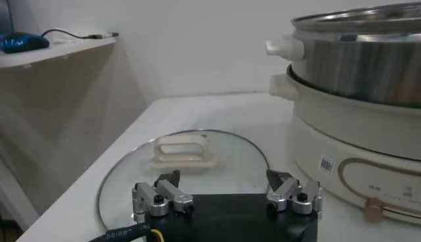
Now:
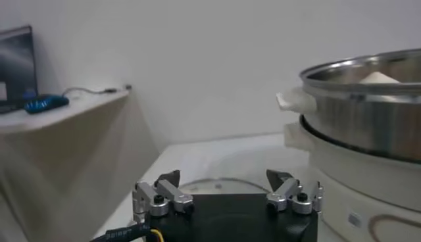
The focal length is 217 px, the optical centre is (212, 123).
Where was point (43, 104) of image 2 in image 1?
[18, 43]
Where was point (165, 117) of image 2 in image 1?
[154, 69]
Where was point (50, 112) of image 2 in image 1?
[28, 52]
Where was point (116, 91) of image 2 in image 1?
[101, 37]
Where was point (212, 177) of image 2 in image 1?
[197, 128]
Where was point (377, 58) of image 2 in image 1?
[375, 11]
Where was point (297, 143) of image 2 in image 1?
[281, 92]
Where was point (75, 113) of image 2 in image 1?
[57, 55]
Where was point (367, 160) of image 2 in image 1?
[345, 104]
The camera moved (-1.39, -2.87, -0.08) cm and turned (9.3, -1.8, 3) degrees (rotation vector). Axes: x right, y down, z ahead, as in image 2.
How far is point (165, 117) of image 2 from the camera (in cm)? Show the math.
Same point in image 1: (154, 69)
Lens distortion: small
With the camera's turn undone = (154, 69) rotated by (-9.3, 1.8, -3) degrees = (161, 108)
Disparity in y = 108 − 117 = -9 px, too small to triangulate
Depth by eye ≈ 71.8 cm
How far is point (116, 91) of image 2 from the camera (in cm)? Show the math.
Same point in image 1: (101, 37)
Lens distortion: small
With the camera's turn undone = (101, 37) rotated by (-9.3, 1.8, -3) degrees = (111, 82)
Disparity in y = 82 − 91 = -9 px, too small to triangulate
Depth by eye ≈ 65.5 cm
